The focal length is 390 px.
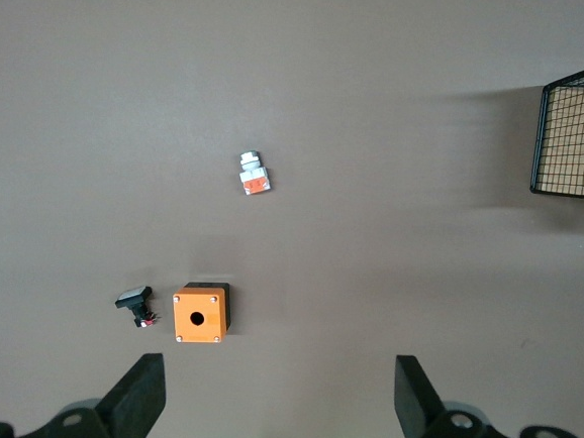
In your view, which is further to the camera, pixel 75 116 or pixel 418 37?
pixel 75 116

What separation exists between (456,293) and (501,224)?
0.128 metres

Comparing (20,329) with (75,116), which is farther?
(20,329)

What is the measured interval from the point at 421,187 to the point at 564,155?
204 millimetres

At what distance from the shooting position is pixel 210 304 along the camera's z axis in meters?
0.589

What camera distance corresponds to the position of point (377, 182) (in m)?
0.603

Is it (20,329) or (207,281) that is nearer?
(207,281)

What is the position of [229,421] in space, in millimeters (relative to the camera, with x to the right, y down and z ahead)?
(-109, 357, 681)

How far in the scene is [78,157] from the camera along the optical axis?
2.103 feet

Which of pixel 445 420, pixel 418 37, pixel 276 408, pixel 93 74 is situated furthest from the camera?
pixel 276 408

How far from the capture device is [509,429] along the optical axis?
63.7 centimetres

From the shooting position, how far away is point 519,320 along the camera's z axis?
61.1 cm

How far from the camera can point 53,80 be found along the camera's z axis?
24.71 inches

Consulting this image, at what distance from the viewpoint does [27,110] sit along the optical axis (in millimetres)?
638

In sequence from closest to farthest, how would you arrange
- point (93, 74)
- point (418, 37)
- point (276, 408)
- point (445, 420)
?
point (445, 420), point (418, 37), point (93, 74), point (276, 408)

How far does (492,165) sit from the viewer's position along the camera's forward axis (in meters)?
0.584

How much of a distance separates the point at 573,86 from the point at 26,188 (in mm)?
848

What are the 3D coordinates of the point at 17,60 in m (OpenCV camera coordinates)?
(-0.428, -0.248, 0.628)

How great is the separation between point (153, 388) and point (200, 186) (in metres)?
0.510

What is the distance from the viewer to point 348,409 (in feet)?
2.160

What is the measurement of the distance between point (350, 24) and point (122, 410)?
1.936 ft

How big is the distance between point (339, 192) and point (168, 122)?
11.39 inches

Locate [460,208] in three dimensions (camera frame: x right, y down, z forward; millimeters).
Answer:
(261, -16, 597)
